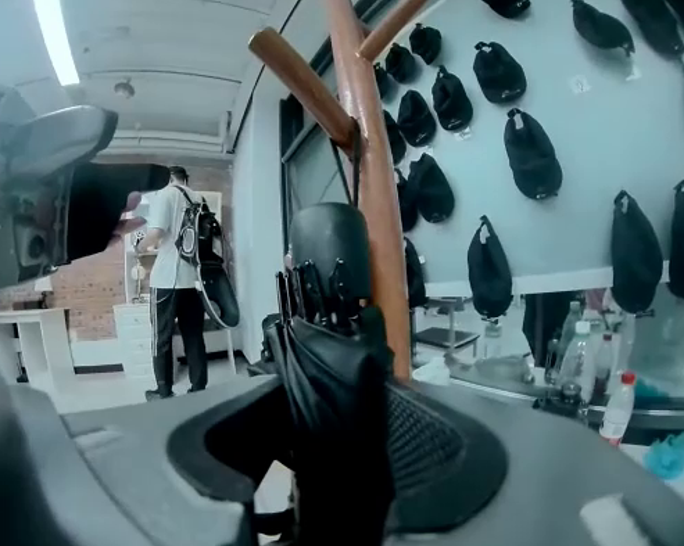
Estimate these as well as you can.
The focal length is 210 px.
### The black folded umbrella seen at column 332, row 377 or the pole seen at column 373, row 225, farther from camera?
The pole

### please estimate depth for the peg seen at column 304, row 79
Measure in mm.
89 mm

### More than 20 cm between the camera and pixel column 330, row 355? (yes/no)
No

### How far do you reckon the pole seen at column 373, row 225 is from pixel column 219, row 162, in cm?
309.1 cm

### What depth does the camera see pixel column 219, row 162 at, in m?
2.342 m

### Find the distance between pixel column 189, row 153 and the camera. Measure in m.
2.012 m

